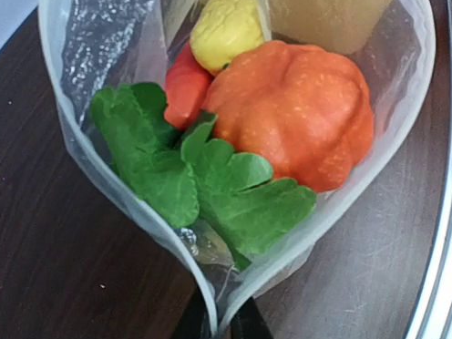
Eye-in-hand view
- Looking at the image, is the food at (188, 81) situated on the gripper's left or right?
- Left
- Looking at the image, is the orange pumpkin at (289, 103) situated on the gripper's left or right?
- Right
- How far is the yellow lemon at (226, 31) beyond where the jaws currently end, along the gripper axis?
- 4.3in
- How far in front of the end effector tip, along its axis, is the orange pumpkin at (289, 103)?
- 1.6in
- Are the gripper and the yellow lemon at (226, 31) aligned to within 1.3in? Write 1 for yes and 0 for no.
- 0
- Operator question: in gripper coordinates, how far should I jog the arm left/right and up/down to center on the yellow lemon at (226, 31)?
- 0.1in right and 2.8in up
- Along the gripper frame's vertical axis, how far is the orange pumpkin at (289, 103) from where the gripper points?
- 2.1in up
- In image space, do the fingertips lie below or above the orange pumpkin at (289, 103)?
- Below
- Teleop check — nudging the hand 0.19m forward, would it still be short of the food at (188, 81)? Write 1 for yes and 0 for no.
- 0
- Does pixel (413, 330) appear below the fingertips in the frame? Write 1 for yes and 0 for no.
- 1
